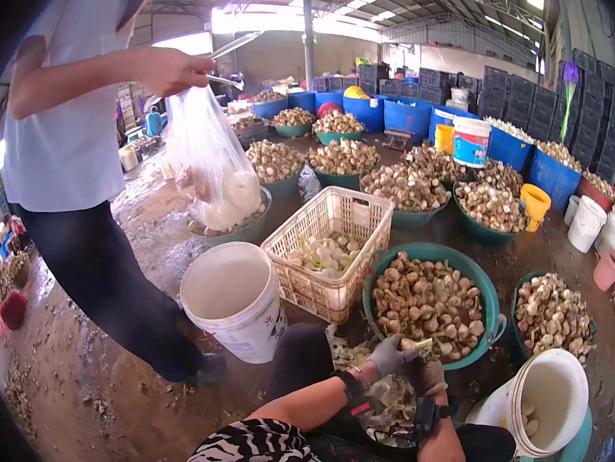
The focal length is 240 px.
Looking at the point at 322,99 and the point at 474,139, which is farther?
the point at 322,99

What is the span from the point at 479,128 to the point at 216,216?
166.9cm

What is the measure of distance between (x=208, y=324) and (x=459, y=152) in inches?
70.46

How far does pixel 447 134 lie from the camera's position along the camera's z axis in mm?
1682

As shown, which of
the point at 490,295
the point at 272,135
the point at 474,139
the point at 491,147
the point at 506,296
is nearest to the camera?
the point at 490,295

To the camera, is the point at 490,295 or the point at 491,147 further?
the point at 491,147

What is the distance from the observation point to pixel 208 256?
760 millimetres

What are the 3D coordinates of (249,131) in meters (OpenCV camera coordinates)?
(-0.500, -0.841, 1.849)

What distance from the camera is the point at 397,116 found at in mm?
2162

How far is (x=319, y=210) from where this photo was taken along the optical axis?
113.1 cm

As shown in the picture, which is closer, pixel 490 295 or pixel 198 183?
pixel 198 183

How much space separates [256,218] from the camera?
1230 millimetres

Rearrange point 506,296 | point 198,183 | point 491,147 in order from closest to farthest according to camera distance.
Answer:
point 198,183, point 506,296, point 491,147

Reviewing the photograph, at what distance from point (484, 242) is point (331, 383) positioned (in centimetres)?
122.5

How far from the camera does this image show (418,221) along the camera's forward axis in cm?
115.2

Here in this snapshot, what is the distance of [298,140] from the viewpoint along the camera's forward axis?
2644 millimetres

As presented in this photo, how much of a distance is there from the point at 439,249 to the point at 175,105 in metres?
1.015

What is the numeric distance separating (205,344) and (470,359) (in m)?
0.983

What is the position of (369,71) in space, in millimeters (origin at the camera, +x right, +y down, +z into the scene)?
(805, -2211, 2651)

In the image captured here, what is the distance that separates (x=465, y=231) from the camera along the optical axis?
3.701 ft

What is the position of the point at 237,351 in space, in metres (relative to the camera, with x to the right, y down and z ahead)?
(-0.243, 0.401, 0.702)

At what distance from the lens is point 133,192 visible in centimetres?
220.8

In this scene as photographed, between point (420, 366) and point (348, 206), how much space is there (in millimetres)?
869
